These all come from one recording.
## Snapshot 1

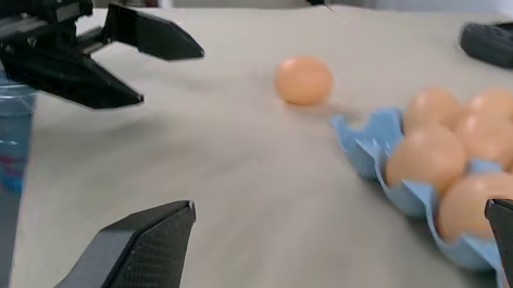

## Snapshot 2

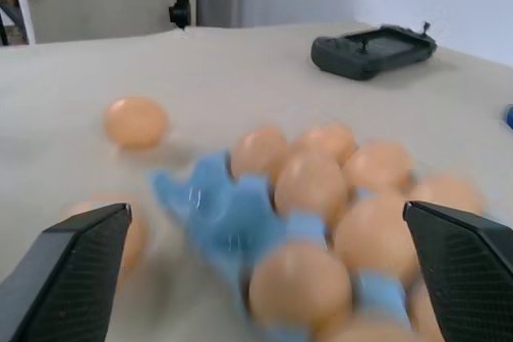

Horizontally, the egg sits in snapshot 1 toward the right.
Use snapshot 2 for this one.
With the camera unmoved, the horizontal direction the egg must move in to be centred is right.
